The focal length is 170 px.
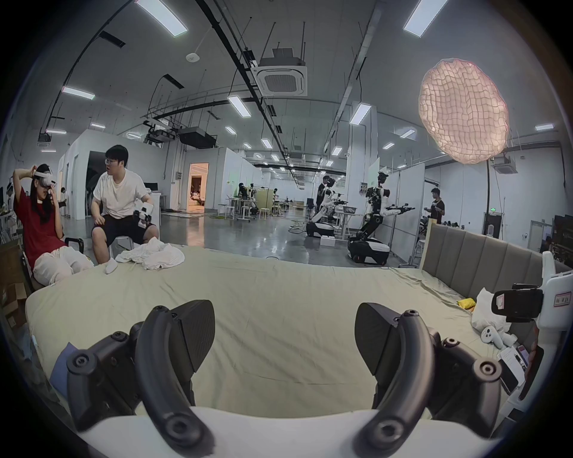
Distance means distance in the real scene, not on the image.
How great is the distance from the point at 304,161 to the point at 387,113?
3978mm

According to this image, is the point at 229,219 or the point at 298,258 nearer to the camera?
the point at 298,258

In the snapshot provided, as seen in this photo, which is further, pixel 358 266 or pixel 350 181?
pixel 350 181

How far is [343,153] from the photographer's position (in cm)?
631.0

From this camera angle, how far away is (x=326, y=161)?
6.694 m

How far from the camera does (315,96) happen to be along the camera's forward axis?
4.511 metres

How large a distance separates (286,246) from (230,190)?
15.076 feet

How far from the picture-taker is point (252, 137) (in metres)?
6.548

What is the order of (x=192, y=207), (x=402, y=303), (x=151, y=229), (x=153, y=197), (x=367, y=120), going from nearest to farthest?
1. (x=402, y=303)
2. (x=151, y=229)
3. (x=153, y=197)
4. (x=367, y=120)
5. (x=192, y=207)

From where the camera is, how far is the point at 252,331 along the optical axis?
0.413 m

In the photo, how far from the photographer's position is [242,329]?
416mm

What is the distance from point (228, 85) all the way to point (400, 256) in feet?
19.194

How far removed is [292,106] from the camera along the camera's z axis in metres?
5.263

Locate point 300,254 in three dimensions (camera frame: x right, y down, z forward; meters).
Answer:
(0.219, 0.408, 2.786)

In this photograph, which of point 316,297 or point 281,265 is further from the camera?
point 281,265

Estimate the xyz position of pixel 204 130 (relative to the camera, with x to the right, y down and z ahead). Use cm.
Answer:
(-336.9, -410.0, 563.7)

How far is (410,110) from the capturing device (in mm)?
3727

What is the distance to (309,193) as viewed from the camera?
6718 millimetres

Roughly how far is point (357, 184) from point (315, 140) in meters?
2.911

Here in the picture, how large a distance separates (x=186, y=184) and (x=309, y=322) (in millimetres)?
7534

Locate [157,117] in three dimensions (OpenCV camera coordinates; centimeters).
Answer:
(-455.5, -397.2, 389.8)

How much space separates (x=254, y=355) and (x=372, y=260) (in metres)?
2.520

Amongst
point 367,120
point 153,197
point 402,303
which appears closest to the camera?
point 402,303
